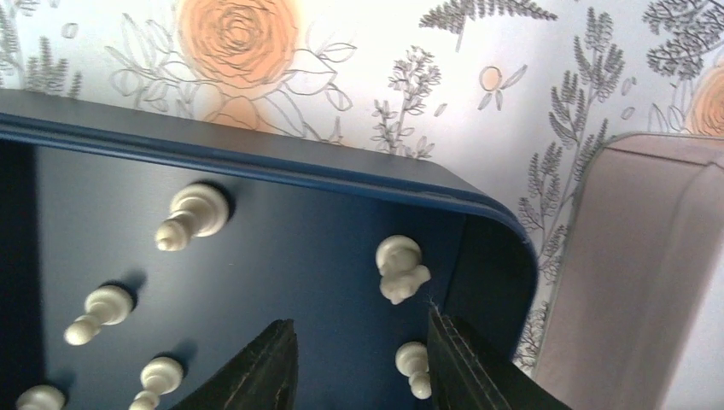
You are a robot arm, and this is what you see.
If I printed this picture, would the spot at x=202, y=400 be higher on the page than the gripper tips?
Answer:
No.
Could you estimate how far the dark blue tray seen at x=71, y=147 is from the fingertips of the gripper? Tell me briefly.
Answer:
80 mm, roughly.
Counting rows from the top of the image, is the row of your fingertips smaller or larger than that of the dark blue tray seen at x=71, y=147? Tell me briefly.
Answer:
The row number is larger for the fingertips.
